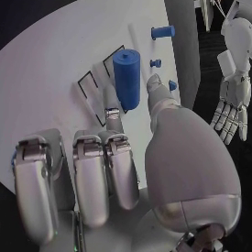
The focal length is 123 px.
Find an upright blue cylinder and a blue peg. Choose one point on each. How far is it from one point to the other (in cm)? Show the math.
Upright blue cylinder: at (127, 77), depth ≈ 13.8 cm
Blue peg: at (163, 33), depth ≈ 20.7 cm
Offset in the image plane ≈ 10.5 cm
Depth offset = 20.7 - 13.8 = 6.9 cm
Distance = √(offset in the image plane² + depth offset²) = √(10.5² + 6.9²) = 12.6 cm
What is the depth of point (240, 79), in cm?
24.7
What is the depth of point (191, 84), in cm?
55.5
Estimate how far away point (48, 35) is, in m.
0.09
